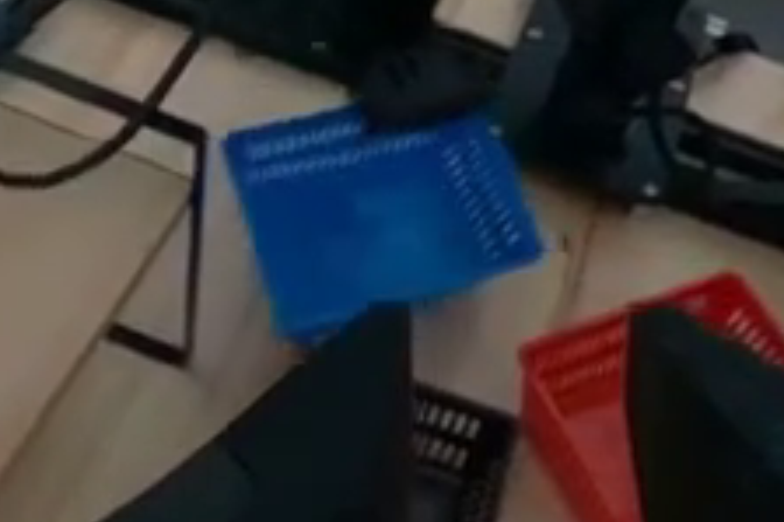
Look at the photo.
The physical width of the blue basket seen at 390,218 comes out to 15.5 centimetres.
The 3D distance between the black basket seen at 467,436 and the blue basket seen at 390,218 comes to 15.1 centimetres.
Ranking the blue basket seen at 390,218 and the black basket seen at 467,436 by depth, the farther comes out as the blue basket.
